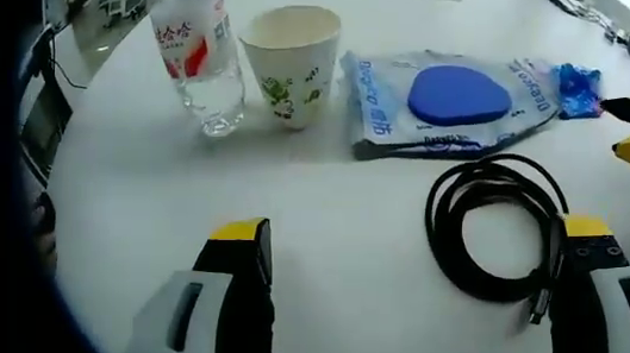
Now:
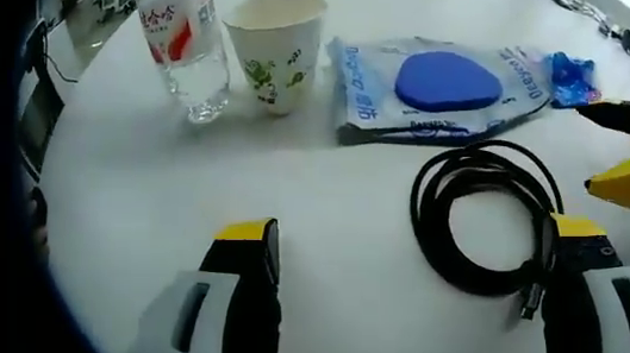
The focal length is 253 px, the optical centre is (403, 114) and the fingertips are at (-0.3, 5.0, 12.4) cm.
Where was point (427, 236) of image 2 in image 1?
[441, 247]
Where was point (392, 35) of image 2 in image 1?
[402, 48]
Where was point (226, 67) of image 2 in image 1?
[241, 81]
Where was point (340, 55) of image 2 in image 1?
[353, 69]
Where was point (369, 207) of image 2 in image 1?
[385, 219]
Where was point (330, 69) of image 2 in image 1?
[344, 82]
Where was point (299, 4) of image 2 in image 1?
[316, 23]
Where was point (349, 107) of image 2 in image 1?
[365, 123]
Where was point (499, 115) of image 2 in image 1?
[509, 129]
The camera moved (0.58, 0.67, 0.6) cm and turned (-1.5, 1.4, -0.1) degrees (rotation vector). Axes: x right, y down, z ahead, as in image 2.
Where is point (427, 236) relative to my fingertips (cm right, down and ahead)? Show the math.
Same point in image 1: (441, 247)
Lens distortion: too large to triangulate
Depth by eye ≈ 13.7 cm
Right of the camera ≈ 1.4 cm
Down from the camera ≈ 7.2 cm
From the fingertips = (right, down, depth) − fingertips = (1.4, 7.2, 13.7) − (-0.3, 5.0, 12.4) = (1.7, 2.2, 1.3) cm
If I closed now, would that point be between the fingertips? no
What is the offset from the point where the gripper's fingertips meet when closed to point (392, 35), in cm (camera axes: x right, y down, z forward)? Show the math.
Same point in image 1: (402, 48)
Lens distortion: small
Without the rotation = (402, 48) rotated by (1.5, -1.4, 0.1) degrees = (396, 41)
Shift in y = 41 − 35 = 6 px, too small to triangulate
Depth by eye ≈ 30.3 cm
Right of the camera ≈ -1.4 cm
Down from the camera ≈ -9.9 cm
From the fingertips = (right, down, depth) − fingertips = (-1.4, -9.9, 30.3) − (-0.3, 5.0, 12.4) = (-1.1, -14.9, 17.9) cm
If I closed now, would that point be between the fingertips? no
